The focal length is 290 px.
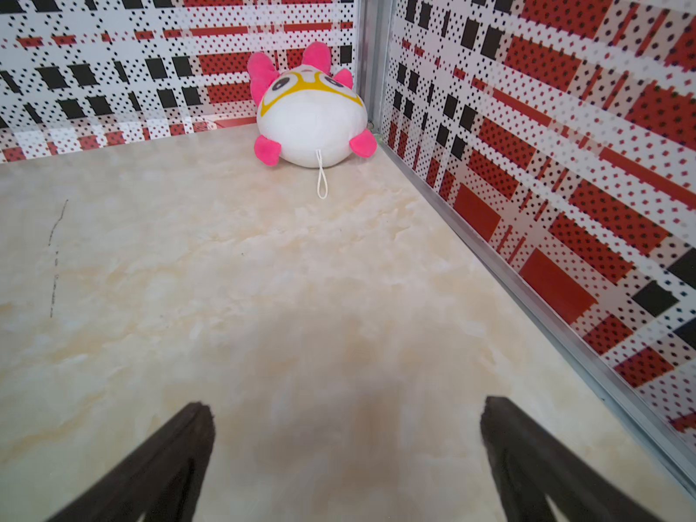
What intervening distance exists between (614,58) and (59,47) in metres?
0.531

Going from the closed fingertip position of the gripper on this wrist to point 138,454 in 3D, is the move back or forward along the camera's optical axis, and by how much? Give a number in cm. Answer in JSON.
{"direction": "back", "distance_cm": 2.5}

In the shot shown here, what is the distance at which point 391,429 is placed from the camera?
7.31 inches

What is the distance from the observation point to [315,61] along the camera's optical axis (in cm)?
41.8

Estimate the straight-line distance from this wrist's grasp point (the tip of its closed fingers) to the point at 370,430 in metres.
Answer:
0.103

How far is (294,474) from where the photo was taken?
16.7 cm

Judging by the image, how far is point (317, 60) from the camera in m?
0.419

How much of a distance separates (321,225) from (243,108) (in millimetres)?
256

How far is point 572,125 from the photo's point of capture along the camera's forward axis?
0.238m

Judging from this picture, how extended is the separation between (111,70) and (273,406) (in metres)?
0.422

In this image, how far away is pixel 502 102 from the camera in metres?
0.288

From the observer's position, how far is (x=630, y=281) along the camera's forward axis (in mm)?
230

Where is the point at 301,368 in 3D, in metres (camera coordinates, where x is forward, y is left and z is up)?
(0.206, 0.033, -0.070)

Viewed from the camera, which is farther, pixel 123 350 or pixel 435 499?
pixel 123 350

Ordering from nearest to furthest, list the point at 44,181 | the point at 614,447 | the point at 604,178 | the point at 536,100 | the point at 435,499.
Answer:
the point at 435,499, the point at 614,447, the point at 604,178, the point at 536,100, the point at 44,181

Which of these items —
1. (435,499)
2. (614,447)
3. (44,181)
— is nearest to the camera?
(435,499)

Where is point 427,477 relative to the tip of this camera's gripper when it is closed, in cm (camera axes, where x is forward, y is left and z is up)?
(7.5, -4.8, -6.7)

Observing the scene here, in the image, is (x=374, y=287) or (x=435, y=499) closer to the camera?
(x=435, y=499)

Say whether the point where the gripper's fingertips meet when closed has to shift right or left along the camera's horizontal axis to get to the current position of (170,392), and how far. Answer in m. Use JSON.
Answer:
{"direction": "left", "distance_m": 0.115}

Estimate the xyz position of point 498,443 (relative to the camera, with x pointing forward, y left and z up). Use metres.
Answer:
(0.090, -0.045, -0.051)

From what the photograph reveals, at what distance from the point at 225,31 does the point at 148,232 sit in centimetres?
26.8

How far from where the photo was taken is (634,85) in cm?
20.0

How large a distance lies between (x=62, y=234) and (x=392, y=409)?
1.101ft

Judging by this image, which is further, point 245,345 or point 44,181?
point 44,181

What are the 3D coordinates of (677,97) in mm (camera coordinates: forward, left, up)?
(185, -203, 94)

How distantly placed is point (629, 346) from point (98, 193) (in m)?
0.531

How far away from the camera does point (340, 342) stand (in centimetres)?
22.0
